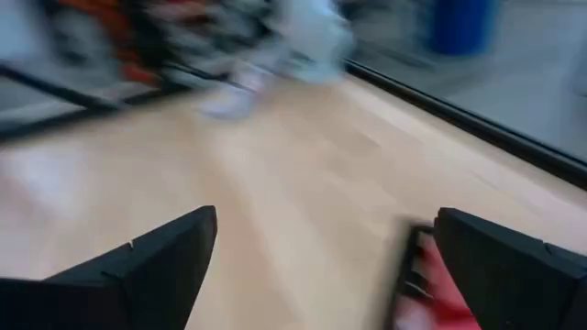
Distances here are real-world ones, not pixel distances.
What is the direct line distance between pixel [171, 191] and pixel [108, 109]?
336 mm
Which is the closer of the two, pixel [108, 109] or pixel [493, 162]?
pixel [493, 162]
is pixel [114, 270] more distant from the lens than pixel [171, 191]
no
Could you estimate how far pixel [280, 212] is from the camera?
309 mm
If you stretched a string from pixel [280, 212] straight to pixel [493, 162], how long would it be?
238 mm
Tell me how far into the scene pixel [253, 192] sits, measured from the camera.
340 mm
Say the depth of pixel [258, 283].
248 mm
